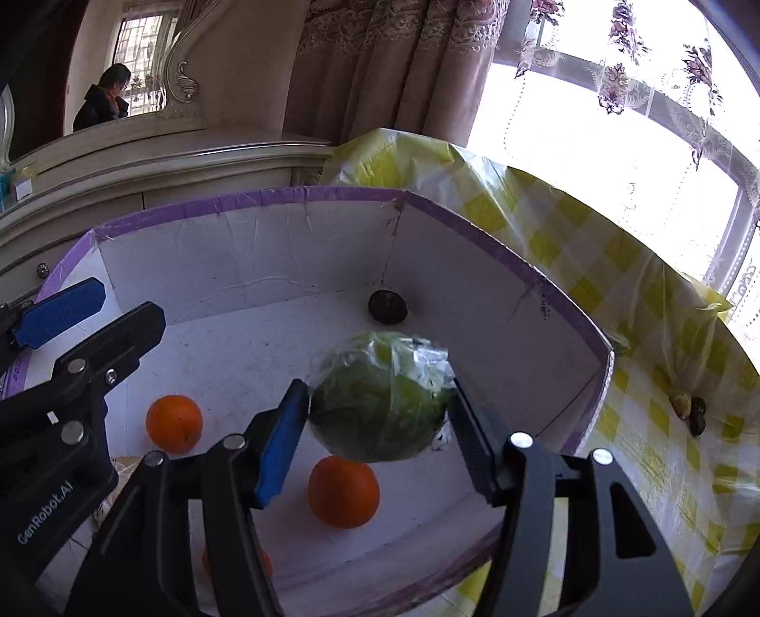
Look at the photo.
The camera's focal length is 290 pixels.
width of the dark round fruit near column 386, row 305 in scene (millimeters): 42
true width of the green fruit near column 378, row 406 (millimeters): 46
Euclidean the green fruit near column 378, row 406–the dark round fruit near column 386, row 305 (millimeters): 206
